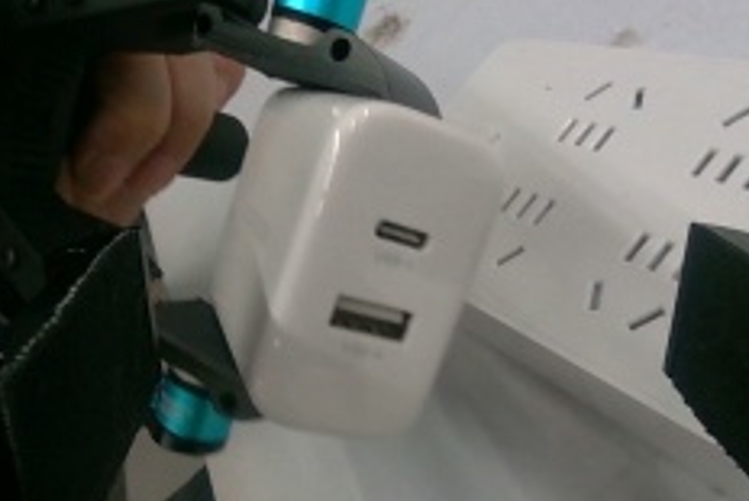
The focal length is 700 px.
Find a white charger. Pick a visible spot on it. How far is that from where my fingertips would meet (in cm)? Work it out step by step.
Where the fingertips would meet: pixel (412, 347), depth ~ 11.2 cm
White charger: pixel (369, 182), depth ~ 9.4 cm
Forward = object depth - fingertip depth = 9.4 - 11.2 = -1.8 cm
Right of the fingertips ~ -0.7 cm
Down from the fingertips ~ -2.3 cm
Distance = sqrt(forward**2 + right**2 + down**2) = sqrt((-1.8)**2 + (-0.7)**2 + (-2.3)**2) = 3.0 cm
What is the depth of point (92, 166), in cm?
17.9
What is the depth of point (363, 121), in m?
0.092
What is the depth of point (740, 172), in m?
0.152
